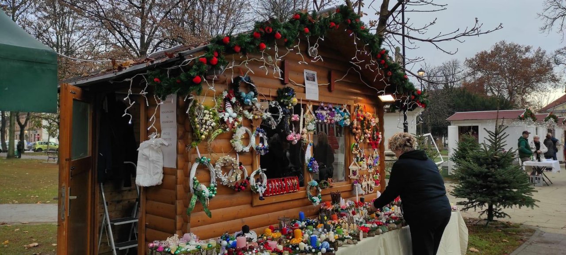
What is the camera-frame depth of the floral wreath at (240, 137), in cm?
429.3
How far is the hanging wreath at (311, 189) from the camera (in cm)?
522.7
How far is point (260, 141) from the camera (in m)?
4.57
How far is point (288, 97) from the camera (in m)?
4.89
